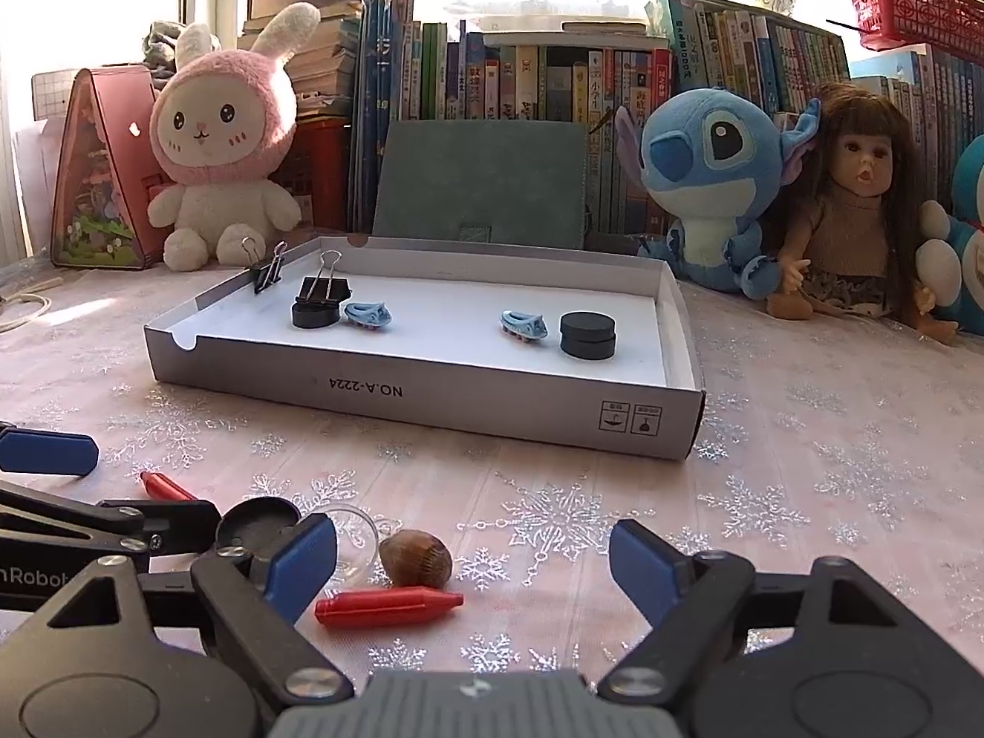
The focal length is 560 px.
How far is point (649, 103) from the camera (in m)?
0.516
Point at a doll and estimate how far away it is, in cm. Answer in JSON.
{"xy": [845, 220], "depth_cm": 40.8}
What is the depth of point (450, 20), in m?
0.520
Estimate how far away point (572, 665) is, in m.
0.146
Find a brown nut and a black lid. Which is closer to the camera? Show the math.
Brown nut: pixel (416, 559), depth ≈ 16.3 cm
Black lid: pixel (585, 327), depth ≈ 31.4 cm
Compare the depths: 16.3 < 31.4
Closer to the camera: brown nut
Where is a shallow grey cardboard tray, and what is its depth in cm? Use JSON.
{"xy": [577, 411], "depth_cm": 23.3}
